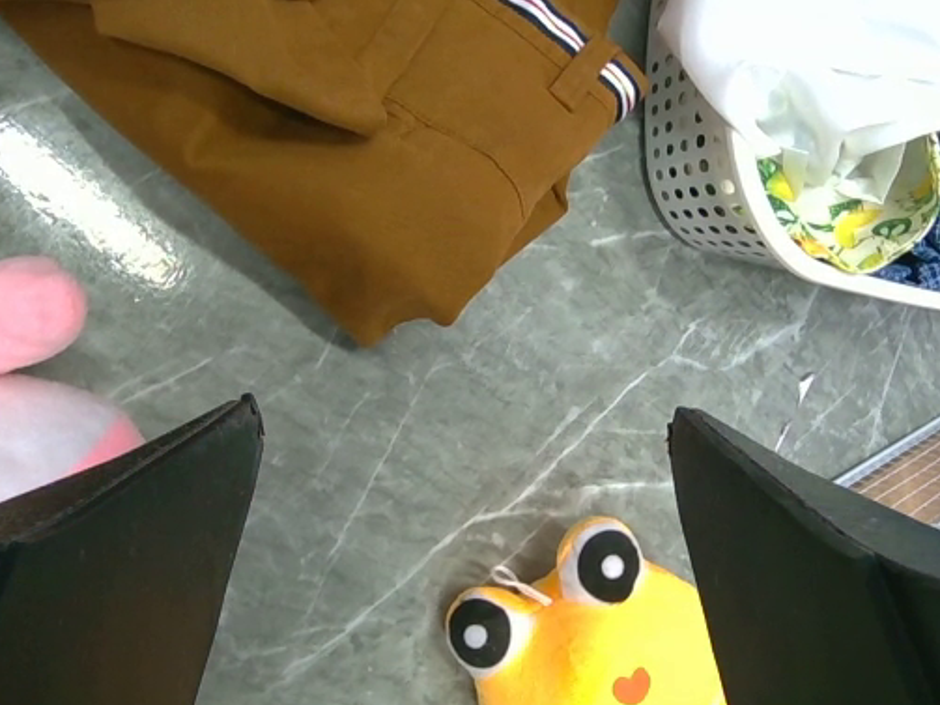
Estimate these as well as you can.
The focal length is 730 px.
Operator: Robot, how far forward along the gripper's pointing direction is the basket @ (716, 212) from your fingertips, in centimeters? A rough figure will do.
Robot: 19 cm
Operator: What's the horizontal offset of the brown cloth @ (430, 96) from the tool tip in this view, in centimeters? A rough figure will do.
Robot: left by 2 cm
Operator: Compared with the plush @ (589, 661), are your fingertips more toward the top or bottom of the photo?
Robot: top
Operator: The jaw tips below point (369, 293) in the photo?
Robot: yes
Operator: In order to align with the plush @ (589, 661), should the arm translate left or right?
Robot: right
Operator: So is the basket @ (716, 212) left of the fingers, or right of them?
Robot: right
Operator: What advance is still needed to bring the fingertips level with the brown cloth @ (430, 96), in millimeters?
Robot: 153 mm
